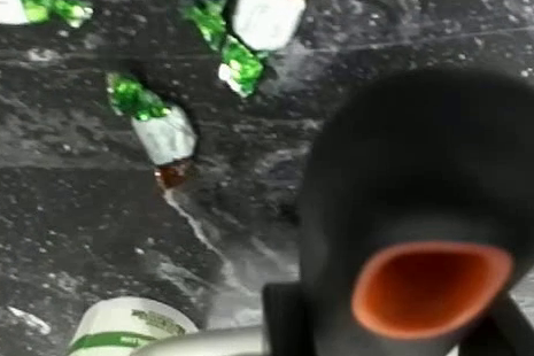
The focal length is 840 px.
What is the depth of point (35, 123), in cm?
34.1
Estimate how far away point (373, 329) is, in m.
0.141
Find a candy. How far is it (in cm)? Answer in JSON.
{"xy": [157, 120], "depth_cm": 31.9}
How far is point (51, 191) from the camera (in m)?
0.367
